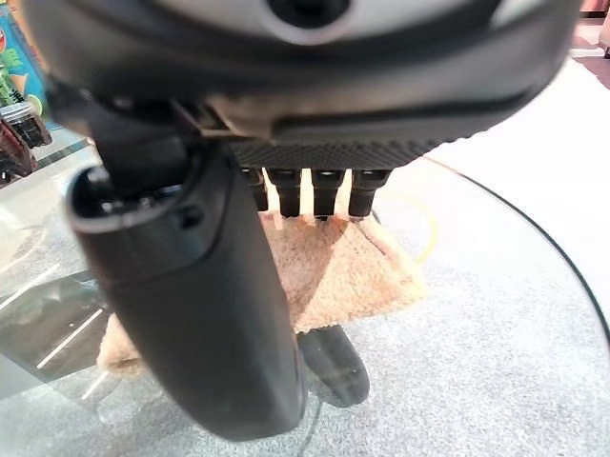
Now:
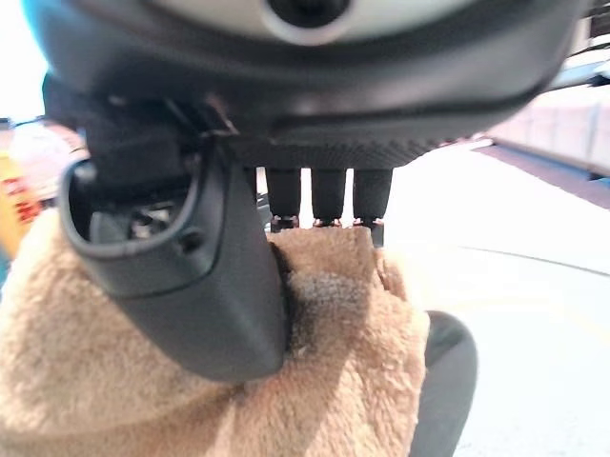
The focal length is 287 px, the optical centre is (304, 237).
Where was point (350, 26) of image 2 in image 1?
on the gripper
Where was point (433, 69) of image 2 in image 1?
on the gripper
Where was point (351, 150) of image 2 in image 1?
on the gripper
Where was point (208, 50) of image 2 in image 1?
on the gripper
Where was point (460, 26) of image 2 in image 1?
on the gripper
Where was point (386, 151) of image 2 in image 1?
on the gripper
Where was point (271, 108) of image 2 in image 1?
on the gripper
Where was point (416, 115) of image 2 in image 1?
on the gripper
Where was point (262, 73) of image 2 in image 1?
on the gripper
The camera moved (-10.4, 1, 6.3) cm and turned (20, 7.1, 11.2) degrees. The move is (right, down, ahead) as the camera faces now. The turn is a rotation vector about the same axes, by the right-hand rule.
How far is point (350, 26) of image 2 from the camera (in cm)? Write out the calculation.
In image 1: it moves with the camera, so can't triangulate
Depth: about 4.2 cm
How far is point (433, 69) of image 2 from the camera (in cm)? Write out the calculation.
In image 1: it moves with the camera, so can't triangulate
Depth: about 4.7 cm
